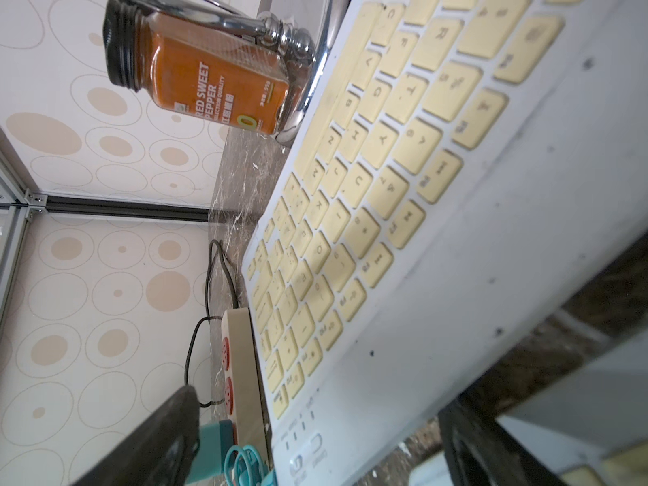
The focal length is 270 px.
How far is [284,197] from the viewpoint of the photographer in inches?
6.31

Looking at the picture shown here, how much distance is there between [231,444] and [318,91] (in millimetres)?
312

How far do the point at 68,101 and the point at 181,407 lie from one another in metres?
0.63

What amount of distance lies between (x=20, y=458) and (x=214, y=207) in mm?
577

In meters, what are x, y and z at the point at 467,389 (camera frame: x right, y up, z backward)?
(0.049, -0.047, -0.095)

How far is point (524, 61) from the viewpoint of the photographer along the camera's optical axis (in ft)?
0.22

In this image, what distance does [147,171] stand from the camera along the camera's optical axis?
2.139ft

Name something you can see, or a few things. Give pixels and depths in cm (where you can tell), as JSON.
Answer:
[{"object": "wireless keyboard", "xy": [476, 252]}, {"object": "power strip", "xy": [242, 357], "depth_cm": 32.0}, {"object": "spice jars", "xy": [204, 79], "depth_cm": 16.6}]

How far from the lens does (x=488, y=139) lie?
0.232 feet

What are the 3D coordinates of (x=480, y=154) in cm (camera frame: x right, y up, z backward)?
(4.1, 2.2, -7.2)

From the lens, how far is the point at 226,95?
0.18 meters

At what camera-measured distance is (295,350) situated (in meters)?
0.13

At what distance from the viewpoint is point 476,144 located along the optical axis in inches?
2.87

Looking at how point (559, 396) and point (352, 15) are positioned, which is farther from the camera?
point (352, 15)

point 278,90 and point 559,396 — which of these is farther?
point 278,90

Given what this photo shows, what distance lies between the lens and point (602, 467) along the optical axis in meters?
0.06
